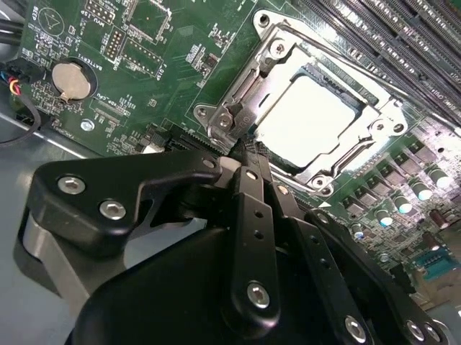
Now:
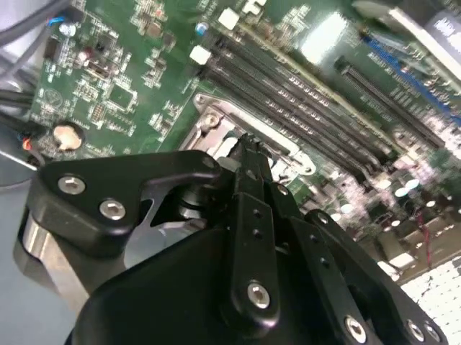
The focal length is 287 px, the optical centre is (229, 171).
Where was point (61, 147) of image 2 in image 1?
[63, 96]
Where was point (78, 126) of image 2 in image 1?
[86, 66]
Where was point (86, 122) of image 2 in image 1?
[98, 59]
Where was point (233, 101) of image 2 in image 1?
[309, 22]
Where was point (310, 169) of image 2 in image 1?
[401, 127]
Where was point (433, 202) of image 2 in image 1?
out of view
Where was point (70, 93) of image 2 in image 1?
[76, 12]
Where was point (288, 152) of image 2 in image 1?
[376, 101]
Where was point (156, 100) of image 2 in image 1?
[199, 22]
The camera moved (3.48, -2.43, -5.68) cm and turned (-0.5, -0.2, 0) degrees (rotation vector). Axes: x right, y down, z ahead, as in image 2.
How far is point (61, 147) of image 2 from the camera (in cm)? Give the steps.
In image 1: (63, 96)
Lens distortion: small
With the camera's turn undone = (63, 96) rotated by (0.5, 0.2, 0) degrees = (64, 93)
Parallax in y = 93 − 147 = -54 px
Pixels from centre = 93 − 171 = -78 px
Depth = (focal length × move down − pixels from centre × move ahead) ÷ parallax = (287 × (-2.43) − (-78) × (-5.68)) ÷ (-54) = (-697.41 − 443.04) ÷ (-54) = -1140.45 ÷ (-54) = 21.1 cm
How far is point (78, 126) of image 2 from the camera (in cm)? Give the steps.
In image 1: (86, 66)
Lens distortion: small
With the camera's turn undone = (86, 66) rotated by (0.5, 0.2, 0) degrees = (87, 63)
Parallax in y = 63 − 126 = -63 px
Pixels from centre = 63 − 171 = -108 px
Depth = (focal length × move down − pixels from centre × move ahead) ÷ parallax = (287 × (-2.43) − (-108) × (-5.68)) ÷ (-63) = (-697.41 − 613.44) ÷ (-63) = -1310.85 ÷ (-63) = 20.8 cm
